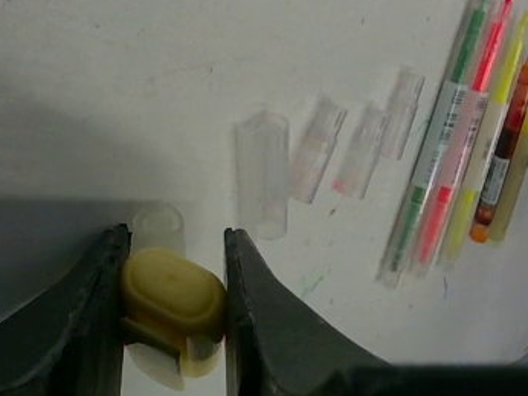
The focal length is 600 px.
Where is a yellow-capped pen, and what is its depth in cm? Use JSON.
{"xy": [496, 106], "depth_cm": 29.4}
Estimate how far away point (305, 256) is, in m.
0.223
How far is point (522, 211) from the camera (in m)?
0.426
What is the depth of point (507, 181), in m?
0.352
